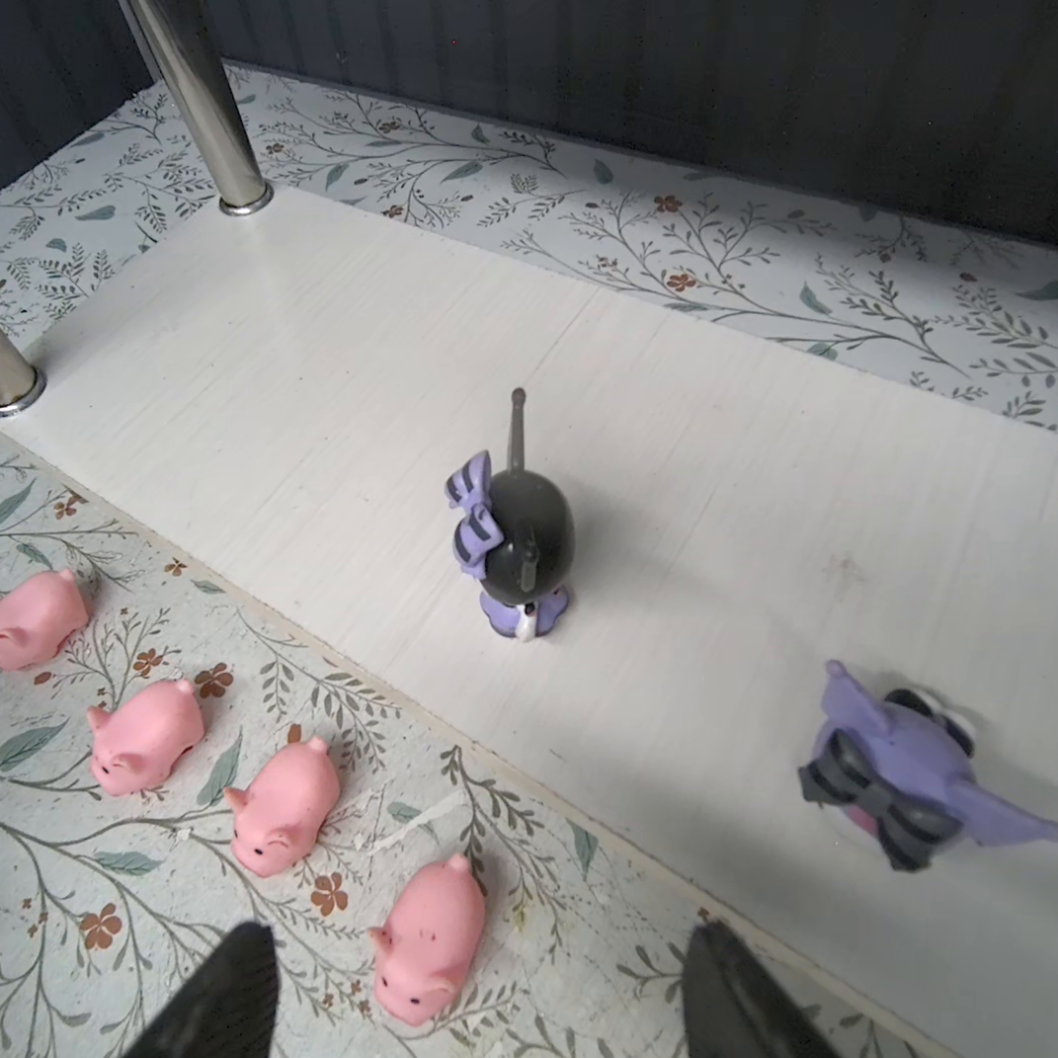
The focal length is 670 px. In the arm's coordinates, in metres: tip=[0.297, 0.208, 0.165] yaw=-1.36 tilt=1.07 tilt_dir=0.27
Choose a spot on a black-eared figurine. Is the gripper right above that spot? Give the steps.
Black-eared figurine: at (518, 544)
Going straight down, the gripper lands at: (521, 1017)
Offset right in the image: about 0.008 m
Offset up in the image: about 0.094 m
Image right, in the arm's axes = (cos(yaw), sin(yaw)) = (cos(-1.36), sin(-1.36)) = (0.209, -0.978)
Image up, in the arm's axes = (-sin(yaw), cos(yaw)) = (0.978, 0.209)
Move = offset right * image right + offset up * image up = 0.008 * (0.209, -0.978) + 0.094 * (0.978, 0.209) = (0.094, 0.012) m
Goal = tip + move = (0.297, 0.208) + (0.094, 0.012) = (0.391, 0.220) m
Distance to move = sqrt(0.094^2 + 0.012^2) = 0.095 m
Lined up (within 0.02 m)? 0.095 >= 0.02, so no
